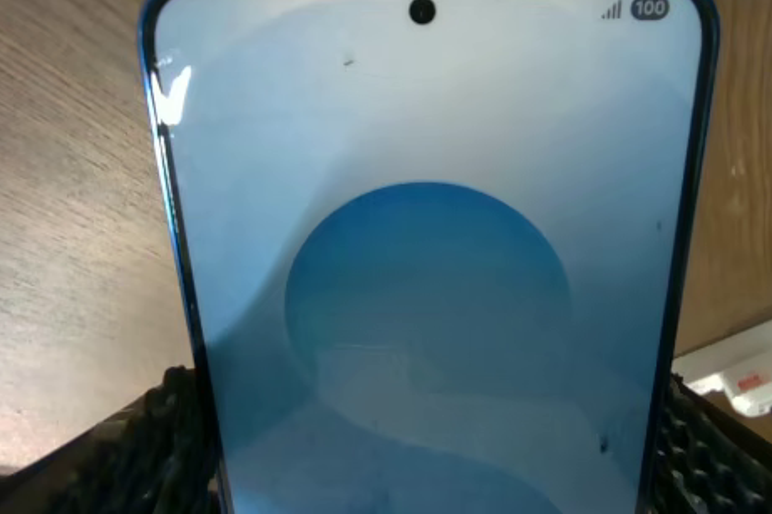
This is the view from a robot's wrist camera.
Q1. State the lateral offset of the white adapter block with respect to the gripper tips. [mm]
A1. 246 millimeters right

Q2. How far must the end effector travel sideways and vertically to aim directly at the phone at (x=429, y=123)? [mm]
A2. 1 millimeter left, 51 millimeters up

Q3. How far forward is the white adapter block, measured from the fingertips along where the gripper points? [mm]
A3. 280 millimeters

